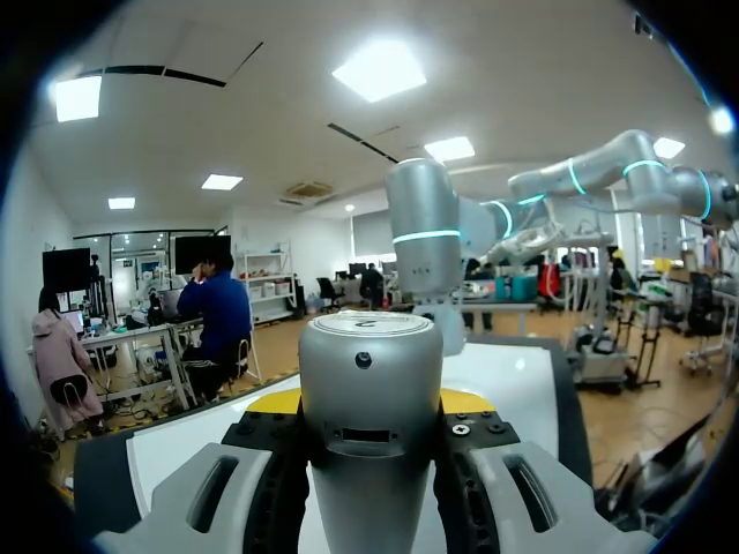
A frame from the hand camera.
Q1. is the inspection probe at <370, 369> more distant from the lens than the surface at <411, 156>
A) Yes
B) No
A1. B) No

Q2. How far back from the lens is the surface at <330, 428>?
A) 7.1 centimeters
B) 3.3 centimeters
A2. A) 7.1 centimeters

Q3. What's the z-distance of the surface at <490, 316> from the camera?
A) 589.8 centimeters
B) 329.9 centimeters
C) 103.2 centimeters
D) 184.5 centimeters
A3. B) 329.9 centimeters

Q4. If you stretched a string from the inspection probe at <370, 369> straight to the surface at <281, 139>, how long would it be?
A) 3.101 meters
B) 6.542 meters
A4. A) 3.101 meters

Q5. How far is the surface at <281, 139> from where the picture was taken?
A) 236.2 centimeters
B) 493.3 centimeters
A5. A) 236.2 centimeters

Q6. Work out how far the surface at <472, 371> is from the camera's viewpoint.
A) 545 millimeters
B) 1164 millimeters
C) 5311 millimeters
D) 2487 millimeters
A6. A) 545 millimeters

